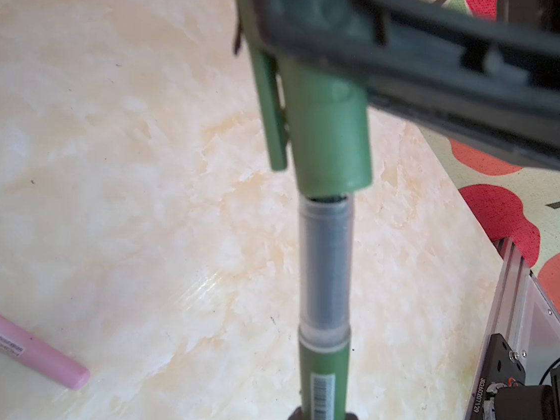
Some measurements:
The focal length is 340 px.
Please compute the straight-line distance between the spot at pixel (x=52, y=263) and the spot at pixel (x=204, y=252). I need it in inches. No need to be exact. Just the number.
3
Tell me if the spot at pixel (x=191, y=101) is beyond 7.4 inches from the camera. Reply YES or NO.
YES.
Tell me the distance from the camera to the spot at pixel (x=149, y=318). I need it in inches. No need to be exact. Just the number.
8
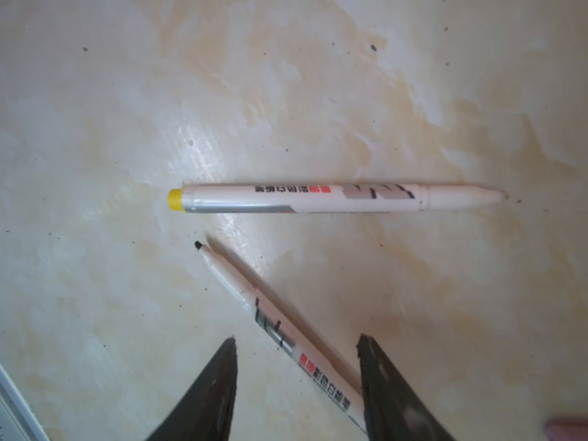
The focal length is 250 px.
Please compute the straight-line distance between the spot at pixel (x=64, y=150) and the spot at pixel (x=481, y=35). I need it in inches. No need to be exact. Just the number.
7
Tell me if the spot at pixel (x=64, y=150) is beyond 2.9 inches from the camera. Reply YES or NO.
YES.
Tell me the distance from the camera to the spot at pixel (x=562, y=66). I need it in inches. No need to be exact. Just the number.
3
